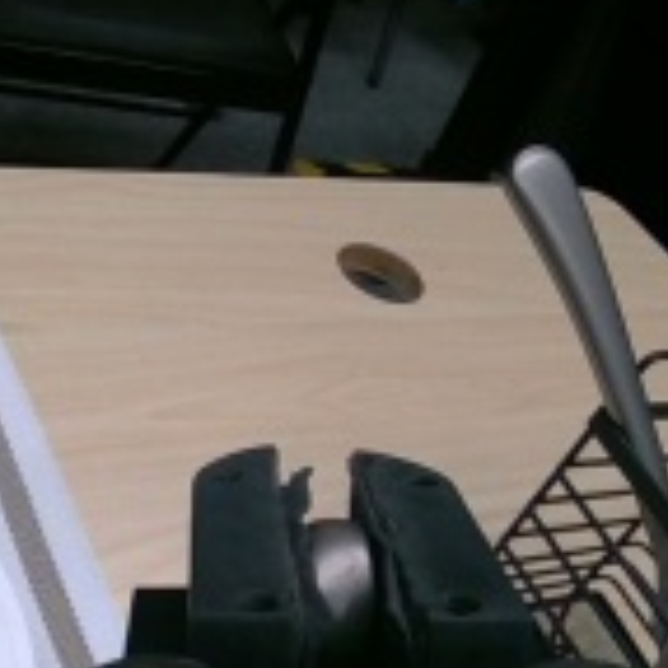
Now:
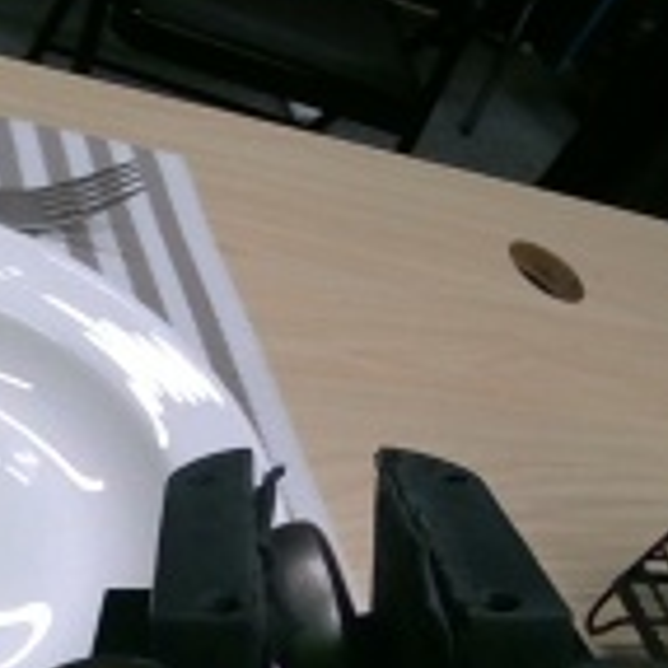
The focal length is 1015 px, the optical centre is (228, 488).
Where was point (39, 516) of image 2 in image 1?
out of view
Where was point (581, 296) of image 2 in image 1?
[420, 293]
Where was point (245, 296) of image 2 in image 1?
[29, 378]
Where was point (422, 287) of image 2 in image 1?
[236, 322]
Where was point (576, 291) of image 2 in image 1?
[416, 288]
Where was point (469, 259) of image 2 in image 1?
[294, 278]
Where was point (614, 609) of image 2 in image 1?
hidden
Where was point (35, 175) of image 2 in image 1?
out of view
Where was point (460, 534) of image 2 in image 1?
on the gripper
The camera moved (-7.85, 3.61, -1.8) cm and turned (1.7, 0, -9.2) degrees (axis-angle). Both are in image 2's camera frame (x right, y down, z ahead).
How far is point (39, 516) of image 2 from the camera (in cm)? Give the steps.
Same point in image 1: out of view, so can't triangulate
Depth by eye ≈ 29.9 cm
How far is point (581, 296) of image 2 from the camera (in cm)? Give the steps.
Same point in image 1: (420, 293)
Lens distortion: small
With the camera's turn undone = (420, 293) rotated by (-1.7, 0, 9.2) degrees = (445, 357)
Shift in x = 445 − 581 = -136 px
Pixels from centre = 445 − 228 = 217 px
Depth = (focal length × move right − pixels from centre × move ahead) ÷ shift = (1015 × (-7.85) − 217 × (-1.8)) ÷ (-136) = (-7967.75 − (-390.6)) ÷ (-136) = -7577.15 ÷ (-136) = 55.7 cm
